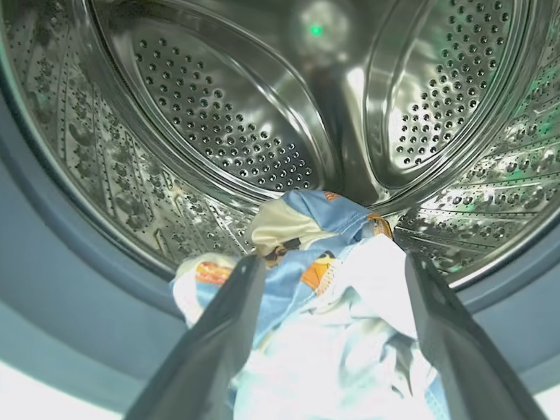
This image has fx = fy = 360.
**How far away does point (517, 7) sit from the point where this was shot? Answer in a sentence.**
Measured from the camera, point (517, 7) is 343 millimetres away.

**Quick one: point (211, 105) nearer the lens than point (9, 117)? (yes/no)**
No

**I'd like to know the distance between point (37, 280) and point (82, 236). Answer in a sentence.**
Point (82, 236) lies at a distance from point (37, 280) of about 41 millimetres.

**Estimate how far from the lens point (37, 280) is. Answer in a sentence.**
Point (37, 280) has a depth from the camera of 150 millimetres.

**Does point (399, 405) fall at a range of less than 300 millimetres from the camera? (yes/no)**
Yes

